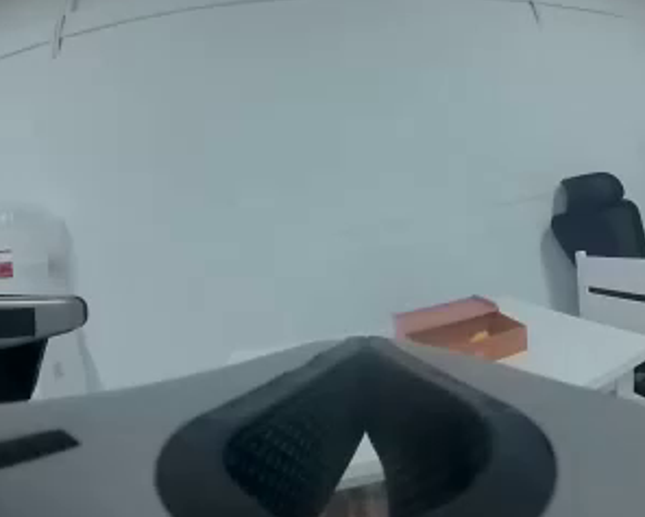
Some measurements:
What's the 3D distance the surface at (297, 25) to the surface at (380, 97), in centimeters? 51 cm
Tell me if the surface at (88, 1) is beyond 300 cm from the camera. nope
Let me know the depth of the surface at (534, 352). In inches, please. 25 in
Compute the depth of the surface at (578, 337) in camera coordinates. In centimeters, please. 61 cm
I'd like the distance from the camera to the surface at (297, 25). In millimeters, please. 1219 mm
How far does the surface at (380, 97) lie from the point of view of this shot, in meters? 1.25 m
